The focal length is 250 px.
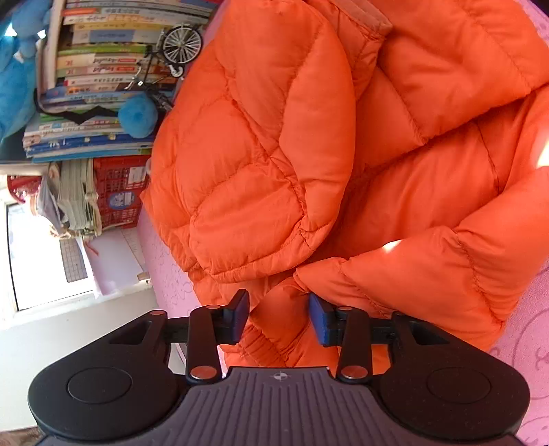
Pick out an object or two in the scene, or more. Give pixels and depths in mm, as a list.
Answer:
- blue plush (137, 117): 338 mm
- red crate (120, 185): 507 mm

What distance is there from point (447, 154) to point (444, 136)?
1.1 centimetres

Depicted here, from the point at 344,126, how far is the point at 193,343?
102mm

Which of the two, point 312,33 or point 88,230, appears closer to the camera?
point 312,33

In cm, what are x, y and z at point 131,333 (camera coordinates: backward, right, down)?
(-7.2, -5.1, 3.3)

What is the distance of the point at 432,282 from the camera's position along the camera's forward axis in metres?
0.084

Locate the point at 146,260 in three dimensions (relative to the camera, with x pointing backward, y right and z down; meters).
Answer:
(-0.700, -0.404, 0.075)

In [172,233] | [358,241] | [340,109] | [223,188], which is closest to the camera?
[340,109]

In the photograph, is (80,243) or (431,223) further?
(80,243)

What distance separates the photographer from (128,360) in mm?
54

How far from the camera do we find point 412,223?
121 mm

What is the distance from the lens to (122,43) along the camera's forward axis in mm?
250

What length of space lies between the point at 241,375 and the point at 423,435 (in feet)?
0.144

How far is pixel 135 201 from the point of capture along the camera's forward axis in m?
0.605

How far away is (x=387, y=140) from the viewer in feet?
0.378

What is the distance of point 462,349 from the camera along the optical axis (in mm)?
56

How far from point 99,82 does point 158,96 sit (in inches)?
4.44

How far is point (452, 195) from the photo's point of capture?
10.2cm
